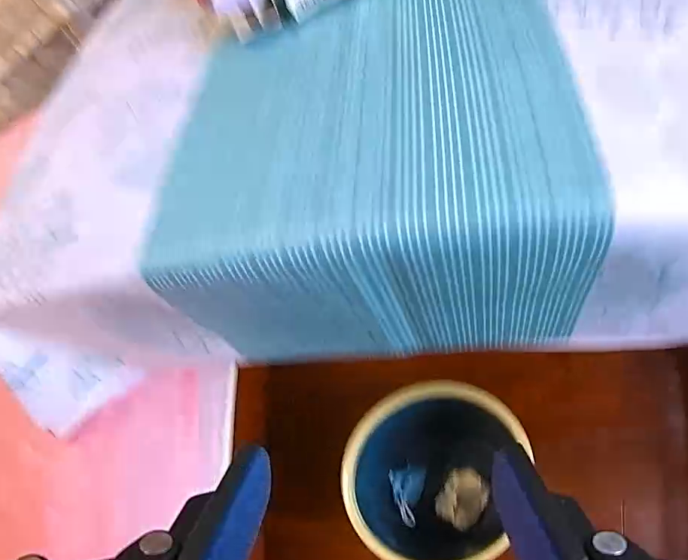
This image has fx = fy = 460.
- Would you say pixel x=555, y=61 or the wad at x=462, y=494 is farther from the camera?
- the wad at x=462, y=494
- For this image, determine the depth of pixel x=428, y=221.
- 0.186 metres
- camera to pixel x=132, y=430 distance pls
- 0.415 metres
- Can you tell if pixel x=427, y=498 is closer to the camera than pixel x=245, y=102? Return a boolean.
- false
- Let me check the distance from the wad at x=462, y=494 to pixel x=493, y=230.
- 0.638 metres
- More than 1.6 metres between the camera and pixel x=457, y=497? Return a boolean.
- false
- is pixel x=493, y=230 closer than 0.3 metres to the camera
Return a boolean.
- true
